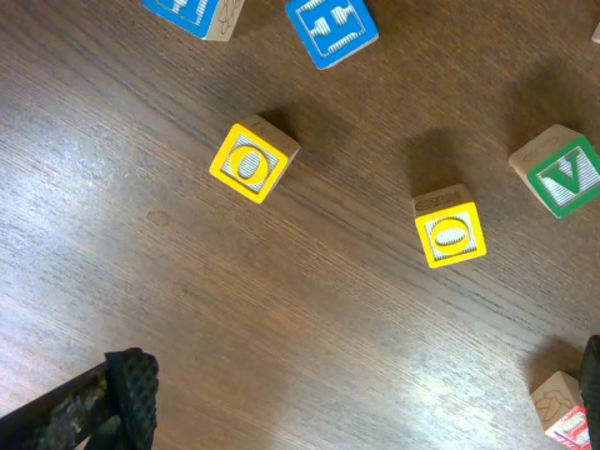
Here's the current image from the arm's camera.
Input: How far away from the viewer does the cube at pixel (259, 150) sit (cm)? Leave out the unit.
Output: 19.4
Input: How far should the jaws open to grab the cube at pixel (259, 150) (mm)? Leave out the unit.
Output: 31
